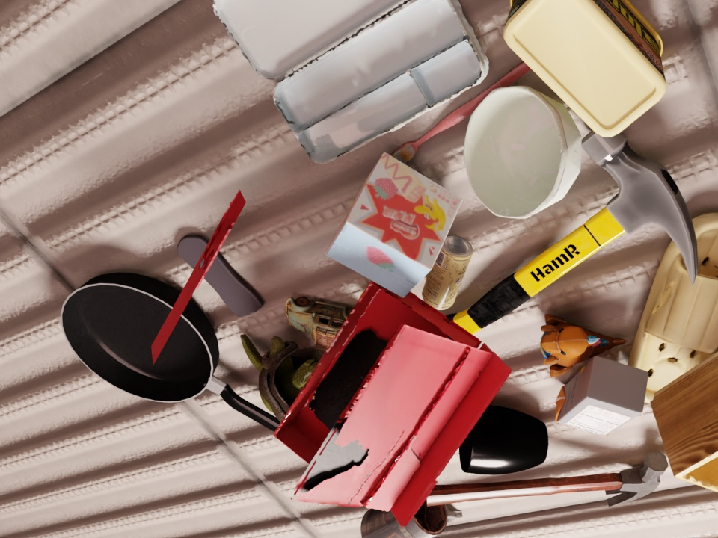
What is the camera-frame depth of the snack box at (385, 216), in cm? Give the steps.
Edges: (425, 176), (367, 278)
True size parallel to the image plane ≈ 11.7 cm
Size in pixels = √((425 − 367)² + (278 − 176)²) = 117 px
Focal length ≈ 690 px
Distance from the camera = focal length × true size ÷ size in pixels = 690 × 11.7 ÷ 117 = 69.0 cm
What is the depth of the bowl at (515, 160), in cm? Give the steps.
Edges: (523, 85), (523, 218)
True size parallel to the image plane ≈ 12.1 cm
Size in pixels = 218 − 85 = 133 px
Distance from the camera = focal length × true size ÷ size in pixels = 690 × 12.1 ÷ 133 = 62.8 cm
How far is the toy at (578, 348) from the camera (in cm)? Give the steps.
Edges: (540, 341), (626, 341)
True size parallel to the image plane ≈ 9.4 cm
Size in pixels = 626 − 540 = 86 px
Distance from the camera = focal length × true size ÷ size in pixels = 690 × 9.4 ÷ 86 = 75.4 cm
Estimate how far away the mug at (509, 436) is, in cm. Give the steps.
Edges: (458, 448), (548, 447)
True size parallel to the image plane ≈ 11.4 cm
Size in pixels = √((548 − 458)² + (448 − 447)²) = 90 px
Distance from the camera = focal length × true size ÷ size in pixels = 690 × 11.4 ÷ 90 = 87.4 cm
